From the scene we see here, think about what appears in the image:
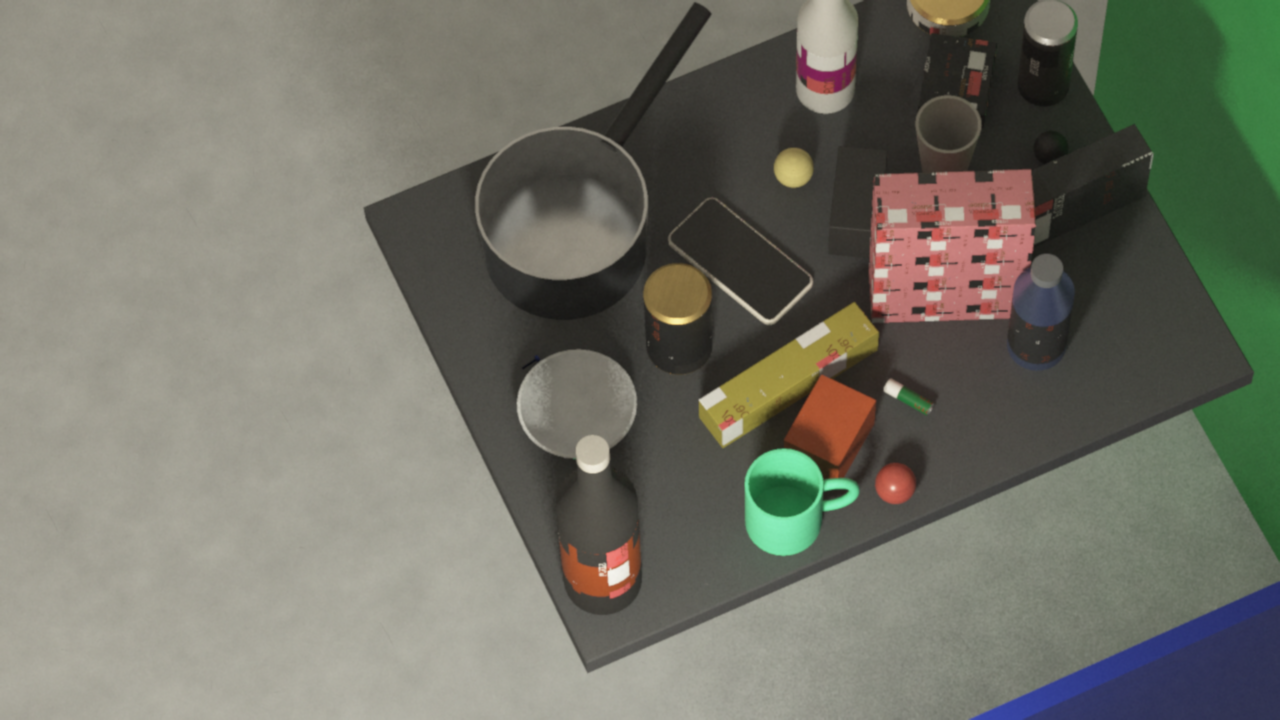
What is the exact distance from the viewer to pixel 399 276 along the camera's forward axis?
426.2 centimetres

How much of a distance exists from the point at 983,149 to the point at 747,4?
0.979 meters

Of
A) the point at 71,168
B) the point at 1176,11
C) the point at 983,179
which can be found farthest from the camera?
the point at 71,168

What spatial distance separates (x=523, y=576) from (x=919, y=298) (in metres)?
0.896

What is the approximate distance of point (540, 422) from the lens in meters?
4.180

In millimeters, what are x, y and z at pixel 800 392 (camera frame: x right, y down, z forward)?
(158, 32, 4177)

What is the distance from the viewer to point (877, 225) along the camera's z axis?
404.7 centimetres

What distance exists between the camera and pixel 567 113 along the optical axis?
517.6cm

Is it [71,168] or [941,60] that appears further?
[71,168]

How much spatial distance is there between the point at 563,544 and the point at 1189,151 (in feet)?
3.241

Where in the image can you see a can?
(1047, 52)

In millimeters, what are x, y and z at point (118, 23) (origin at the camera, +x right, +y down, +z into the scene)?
(-643, -415, 5246)

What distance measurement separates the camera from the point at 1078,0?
17.152 ft

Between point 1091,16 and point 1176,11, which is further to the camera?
point 1091,16

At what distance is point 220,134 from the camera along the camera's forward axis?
5175 mm

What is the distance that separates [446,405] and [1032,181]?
105.4cm

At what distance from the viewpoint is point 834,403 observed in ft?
13.547

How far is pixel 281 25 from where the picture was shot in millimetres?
5240

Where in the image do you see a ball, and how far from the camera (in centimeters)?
[793, 167], 426.2 centimeters
